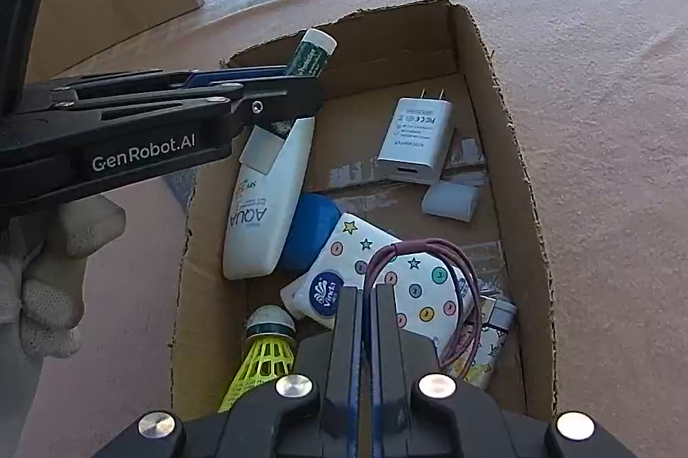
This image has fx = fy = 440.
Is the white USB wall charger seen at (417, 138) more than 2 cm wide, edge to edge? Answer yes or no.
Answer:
Yes.
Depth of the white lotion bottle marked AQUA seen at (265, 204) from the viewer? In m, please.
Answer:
About 0.246 m.
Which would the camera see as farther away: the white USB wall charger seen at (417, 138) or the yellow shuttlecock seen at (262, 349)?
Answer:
The white USB wall charger.
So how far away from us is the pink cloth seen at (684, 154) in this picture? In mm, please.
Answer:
About 232 mm.
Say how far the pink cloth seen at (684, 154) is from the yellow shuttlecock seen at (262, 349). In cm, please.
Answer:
About 28.1 cm.
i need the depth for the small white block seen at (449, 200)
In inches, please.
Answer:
About 9.8 in.
